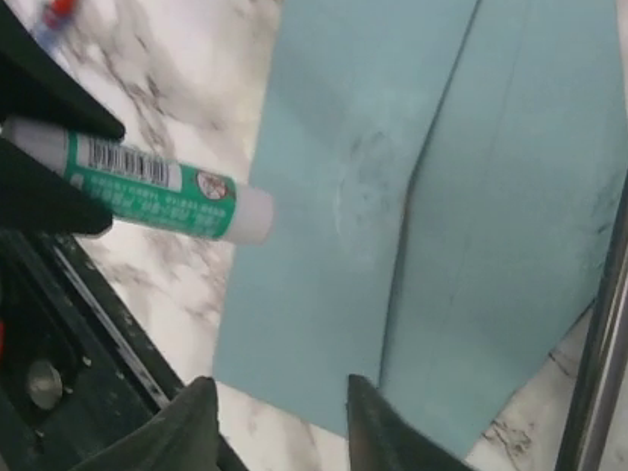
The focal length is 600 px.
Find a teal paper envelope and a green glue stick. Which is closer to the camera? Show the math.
Teal paper envelope: at (375, 12), depth: about 25.2 cm
Green glue stick: at (149, 190), depth: about 15.4 cm
Comparison: 15.4 < 25.2
Answer: green glue stick
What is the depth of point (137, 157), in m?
0.15
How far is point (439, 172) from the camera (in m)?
0.24
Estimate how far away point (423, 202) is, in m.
0.25
